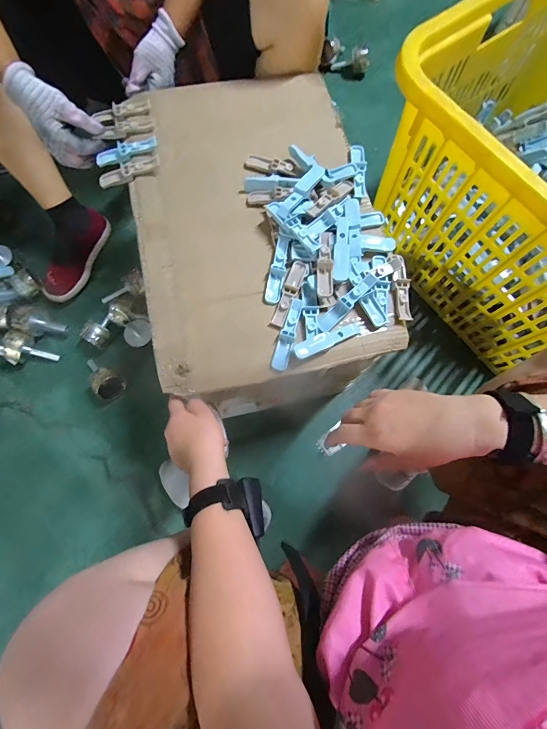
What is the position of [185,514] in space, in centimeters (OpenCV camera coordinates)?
(-9.9, 16.8, 37.3)

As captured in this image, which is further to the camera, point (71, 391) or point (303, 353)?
point (71, 391)

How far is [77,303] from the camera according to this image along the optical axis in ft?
2.600

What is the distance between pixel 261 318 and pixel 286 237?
0.123m

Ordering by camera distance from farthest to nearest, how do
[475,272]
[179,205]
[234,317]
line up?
[475,272], [179,205], [234,317]

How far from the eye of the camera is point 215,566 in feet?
1.019

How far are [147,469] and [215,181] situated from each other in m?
0.576

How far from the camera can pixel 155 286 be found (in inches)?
18.43

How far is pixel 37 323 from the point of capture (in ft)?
2.438

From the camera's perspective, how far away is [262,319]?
0.465m

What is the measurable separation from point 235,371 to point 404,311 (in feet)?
0.812

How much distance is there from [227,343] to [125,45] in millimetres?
660

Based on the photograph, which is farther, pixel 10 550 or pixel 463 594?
pixel 10 550

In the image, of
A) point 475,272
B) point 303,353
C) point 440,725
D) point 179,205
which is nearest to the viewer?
point 440,725

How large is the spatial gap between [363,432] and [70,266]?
78.1 centimetres

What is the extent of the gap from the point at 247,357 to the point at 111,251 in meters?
0.605

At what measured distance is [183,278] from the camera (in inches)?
18.72

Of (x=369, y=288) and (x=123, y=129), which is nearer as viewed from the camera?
(x=369, y=288)

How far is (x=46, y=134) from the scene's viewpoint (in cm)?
49.9

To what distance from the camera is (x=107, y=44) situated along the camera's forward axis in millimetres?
643

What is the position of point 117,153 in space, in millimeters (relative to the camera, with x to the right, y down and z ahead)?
(-245, -332, 522)

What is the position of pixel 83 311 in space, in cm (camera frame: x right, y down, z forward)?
(-45.6, -12.8, 79.8)

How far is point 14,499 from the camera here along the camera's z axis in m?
0.707
